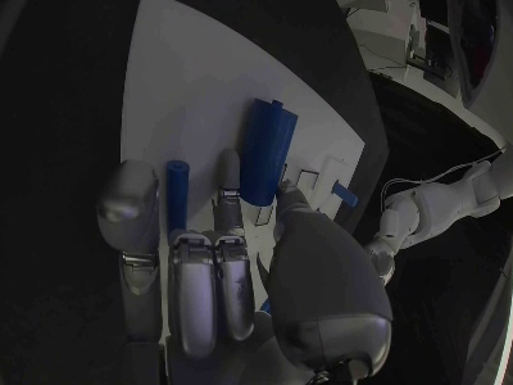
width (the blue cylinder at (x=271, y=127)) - 3.1 cm.
